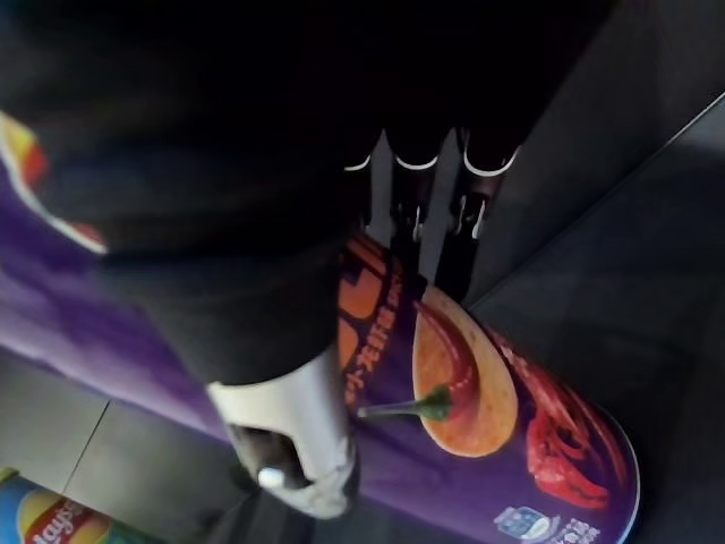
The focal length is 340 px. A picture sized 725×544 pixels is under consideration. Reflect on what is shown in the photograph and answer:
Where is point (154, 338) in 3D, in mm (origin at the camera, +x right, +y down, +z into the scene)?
(-40, 11, 68)

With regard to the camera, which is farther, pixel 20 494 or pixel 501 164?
pixel 20 494

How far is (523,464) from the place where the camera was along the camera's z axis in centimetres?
9.8

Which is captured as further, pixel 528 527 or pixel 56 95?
pixel 528 527

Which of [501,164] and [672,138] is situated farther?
[672,138]

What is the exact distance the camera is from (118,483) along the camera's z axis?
1.513ft

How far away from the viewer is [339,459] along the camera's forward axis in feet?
0.233

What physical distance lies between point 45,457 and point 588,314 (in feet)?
2.056

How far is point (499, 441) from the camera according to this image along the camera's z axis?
94mm

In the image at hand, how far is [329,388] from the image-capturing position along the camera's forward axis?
0.067 m

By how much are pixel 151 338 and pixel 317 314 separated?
1.38 inches

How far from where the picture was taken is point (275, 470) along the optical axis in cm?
6.7

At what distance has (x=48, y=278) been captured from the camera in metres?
0.061

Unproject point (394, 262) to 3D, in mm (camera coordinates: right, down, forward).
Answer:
(11, -6, 94)

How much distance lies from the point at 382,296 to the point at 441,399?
1.21 inches

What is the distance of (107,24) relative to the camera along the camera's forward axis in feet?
0.114

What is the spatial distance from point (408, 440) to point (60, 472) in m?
0.589

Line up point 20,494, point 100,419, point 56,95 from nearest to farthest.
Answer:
point 56,95, point 20,494, point 100,419

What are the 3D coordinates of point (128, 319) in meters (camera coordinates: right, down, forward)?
(-0.043, 0.006, 0.066)

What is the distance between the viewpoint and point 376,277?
0.087 m

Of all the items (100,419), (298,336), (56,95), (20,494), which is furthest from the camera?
(100,419)

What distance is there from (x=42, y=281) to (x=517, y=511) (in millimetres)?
129
